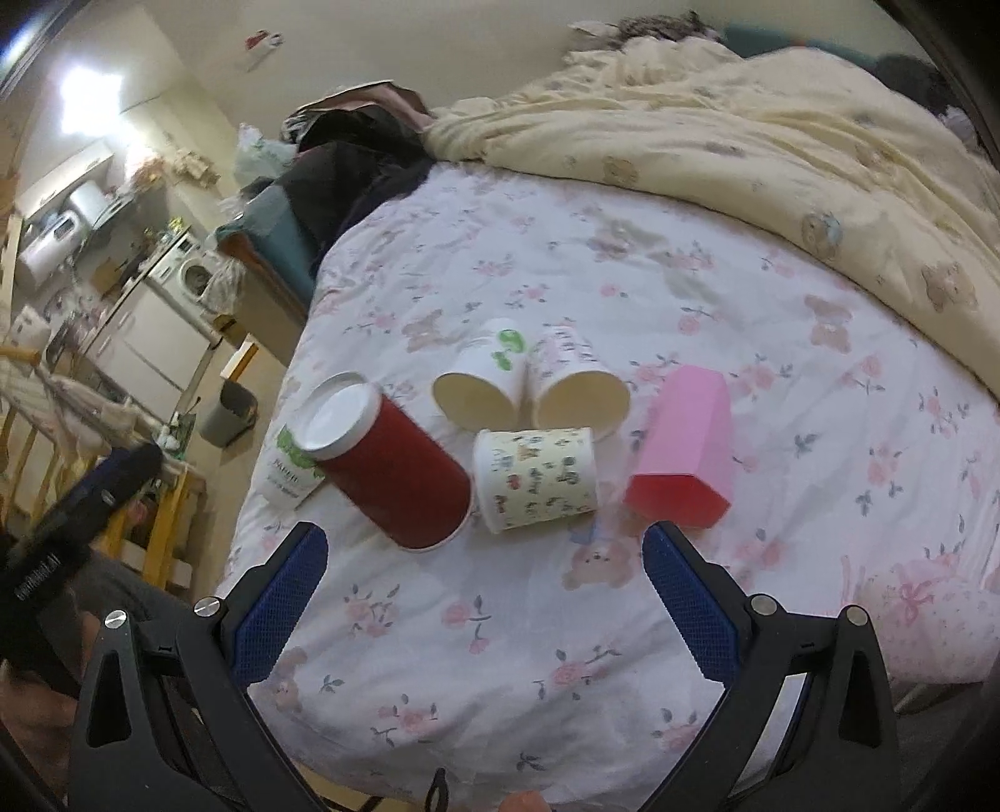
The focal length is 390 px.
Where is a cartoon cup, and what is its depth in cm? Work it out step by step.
Location: (536, 475)
Edges: (476, 483), (595, 468)
Span in the image = sqrt((595 - 476)^2 + (483 - 468)^2) = 120 px
Actual span ≈ 7.1 cm
Distance from the camera = focal length * actual span / span in the image = 390 * 7.1 / 120 = 23.1 cm
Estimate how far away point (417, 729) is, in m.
0.18
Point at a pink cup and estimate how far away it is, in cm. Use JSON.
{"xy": [682, 478], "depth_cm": 18.1}
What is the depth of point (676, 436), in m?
0.20
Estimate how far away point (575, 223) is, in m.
0.45
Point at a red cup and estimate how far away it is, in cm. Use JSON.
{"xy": [369, 449], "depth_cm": 21.0}
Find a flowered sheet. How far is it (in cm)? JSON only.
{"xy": [525, 658], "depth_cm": 20.0}
